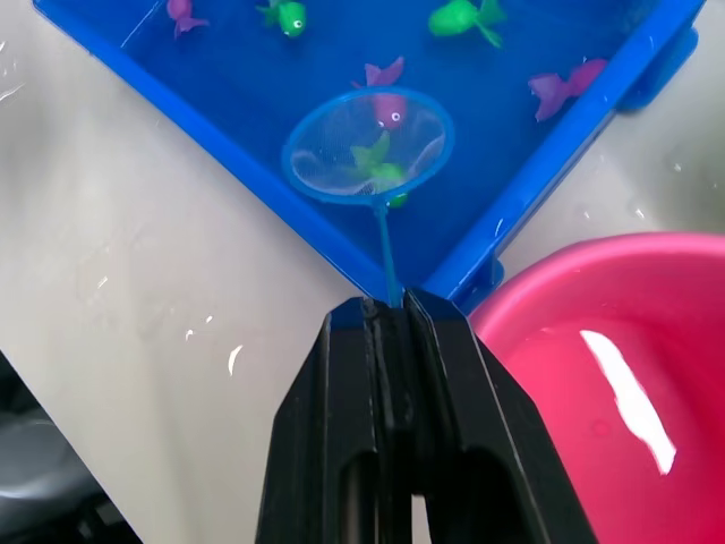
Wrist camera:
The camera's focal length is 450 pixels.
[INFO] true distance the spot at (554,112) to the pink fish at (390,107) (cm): 8.0
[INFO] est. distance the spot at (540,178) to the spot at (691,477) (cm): 12.9
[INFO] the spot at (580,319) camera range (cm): 17.7
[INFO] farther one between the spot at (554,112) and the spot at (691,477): spot at (554,112)
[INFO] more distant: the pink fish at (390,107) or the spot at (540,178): pink fish at (390,107)
